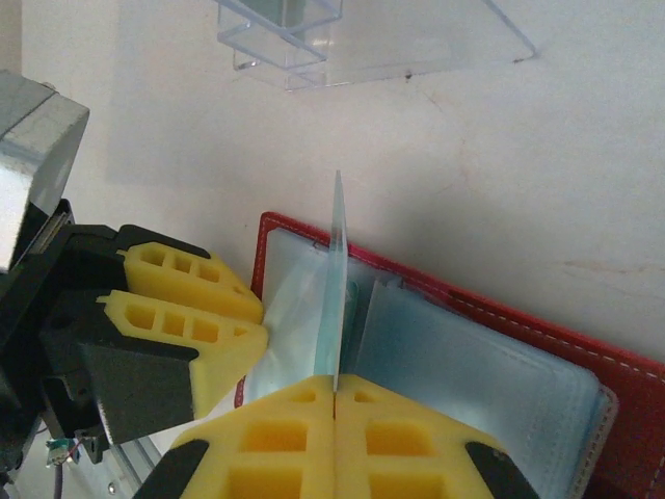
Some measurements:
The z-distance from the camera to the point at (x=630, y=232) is 3.8 inches.
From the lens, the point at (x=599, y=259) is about 4.0 inches away.
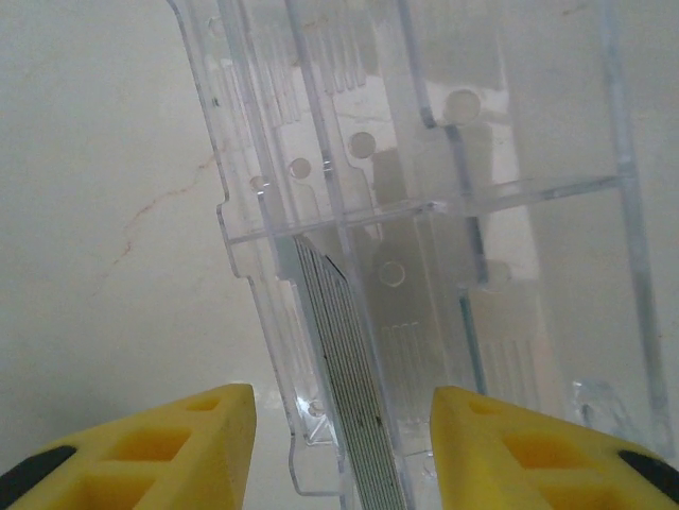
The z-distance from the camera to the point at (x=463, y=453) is 2.9 inches.
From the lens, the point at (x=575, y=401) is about 6.4 inches away.
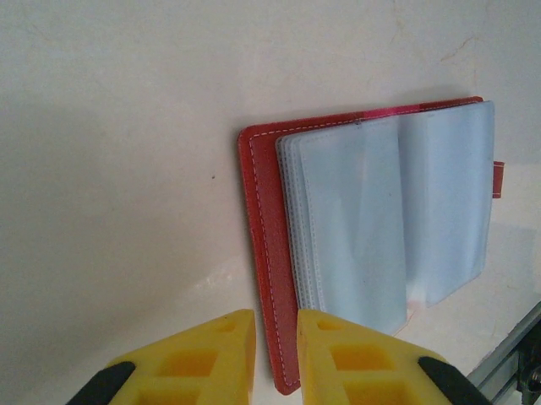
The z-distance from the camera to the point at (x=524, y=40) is 8.7 inches.
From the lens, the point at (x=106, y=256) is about 3.6 inches away.
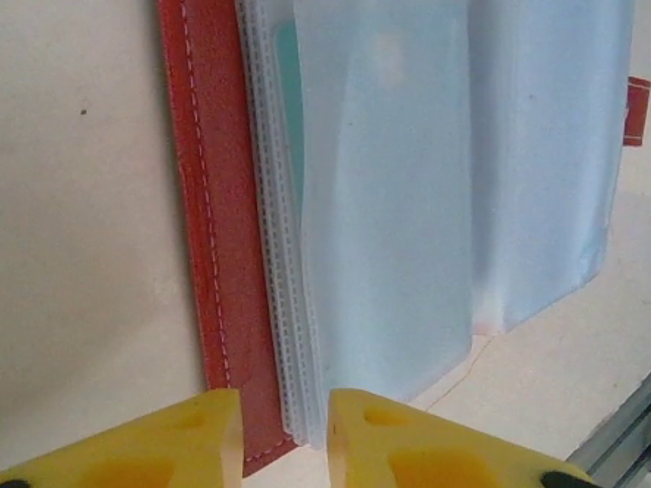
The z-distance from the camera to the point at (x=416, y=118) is 5.0 inches.
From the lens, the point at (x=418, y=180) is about 5.1 inches away.
